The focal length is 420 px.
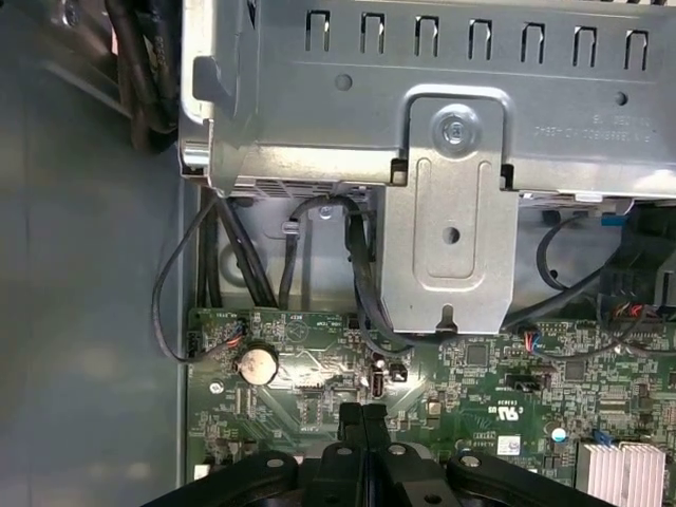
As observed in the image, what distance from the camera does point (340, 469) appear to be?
98 millimetres

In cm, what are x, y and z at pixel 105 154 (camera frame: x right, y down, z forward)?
(-7.9, -3.5, 14.2)

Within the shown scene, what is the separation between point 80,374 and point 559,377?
0.239m

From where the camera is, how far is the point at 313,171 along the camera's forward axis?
0.149m

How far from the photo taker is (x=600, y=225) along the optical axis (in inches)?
9.84

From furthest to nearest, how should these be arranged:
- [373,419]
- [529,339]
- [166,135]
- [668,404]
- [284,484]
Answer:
[668,404] → [529,339] → [166,135] → [373,419] → [284,484]

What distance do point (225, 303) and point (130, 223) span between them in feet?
0.313

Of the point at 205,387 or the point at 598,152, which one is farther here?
the point at 205,387

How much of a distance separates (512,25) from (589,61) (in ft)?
0.101

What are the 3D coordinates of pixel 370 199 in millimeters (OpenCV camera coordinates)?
(14, -24, 168)

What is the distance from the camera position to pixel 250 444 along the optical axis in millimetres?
237

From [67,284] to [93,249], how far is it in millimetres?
18

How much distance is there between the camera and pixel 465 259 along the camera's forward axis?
0.151 m

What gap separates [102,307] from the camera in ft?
0.474

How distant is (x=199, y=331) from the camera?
231 mm

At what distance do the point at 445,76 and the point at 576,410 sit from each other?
207mm

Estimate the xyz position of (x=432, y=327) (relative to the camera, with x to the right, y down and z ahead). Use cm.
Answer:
(3.5, 2.5, 15.2)

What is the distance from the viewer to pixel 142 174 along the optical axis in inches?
6.78

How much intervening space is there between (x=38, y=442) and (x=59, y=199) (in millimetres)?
66

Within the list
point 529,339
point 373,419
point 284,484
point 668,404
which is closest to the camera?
point 284,484

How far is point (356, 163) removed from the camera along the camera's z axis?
0.489ft

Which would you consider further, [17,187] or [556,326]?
[556,326]
